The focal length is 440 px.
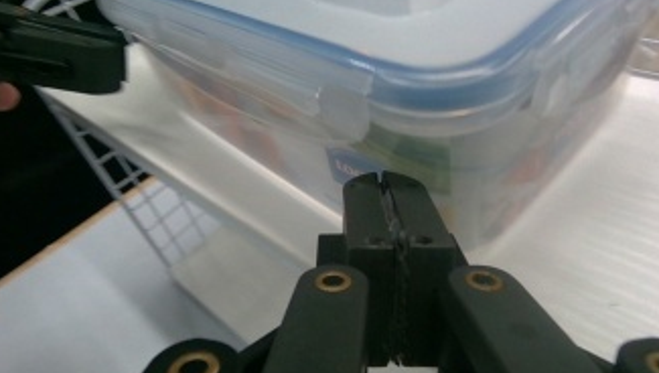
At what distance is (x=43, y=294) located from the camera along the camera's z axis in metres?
0.44

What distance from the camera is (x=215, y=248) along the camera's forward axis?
1.372ft

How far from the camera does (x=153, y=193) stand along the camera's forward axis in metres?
0.51

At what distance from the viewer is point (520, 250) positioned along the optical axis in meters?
0.35

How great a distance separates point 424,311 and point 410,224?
0.02 m

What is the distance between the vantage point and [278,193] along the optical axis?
19.1 centimetres

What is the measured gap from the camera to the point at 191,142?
8.70 inches

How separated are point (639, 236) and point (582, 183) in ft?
0.23

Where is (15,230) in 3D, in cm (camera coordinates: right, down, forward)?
(-66.2, 9.2, 94.3)

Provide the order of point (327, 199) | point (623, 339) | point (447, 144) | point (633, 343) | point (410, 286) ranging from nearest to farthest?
point (633, 343) < point (410, 286) < point (447, 144) < point (327, 199) < point (623, 339)

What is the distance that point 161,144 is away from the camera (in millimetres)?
219

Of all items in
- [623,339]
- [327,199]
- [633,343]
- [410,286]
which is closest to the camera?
[633,343]

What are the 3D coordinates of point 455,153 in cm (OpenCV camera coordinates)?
(3.3, -0.9, 11.5)

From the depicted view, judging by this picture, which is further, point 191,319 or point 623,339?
point 191,319

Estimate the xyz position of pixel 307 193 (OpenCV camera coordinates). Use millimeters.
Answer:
(-9, 3, 190)

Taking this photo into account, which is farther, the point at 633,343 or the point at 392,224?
the point at 392,224

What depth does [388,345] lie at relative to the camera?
0.09 meters

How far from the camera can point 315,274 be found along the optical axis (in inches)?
2.94

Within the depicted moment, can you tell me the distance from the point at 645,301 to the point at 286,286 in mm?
268

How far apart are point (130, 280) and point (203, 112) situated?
10.78 inches

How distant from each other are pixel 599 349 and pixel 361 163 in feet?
0.80

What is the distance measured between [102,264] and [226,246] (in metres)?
0.14

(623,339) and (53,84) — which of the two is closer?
(53,84)
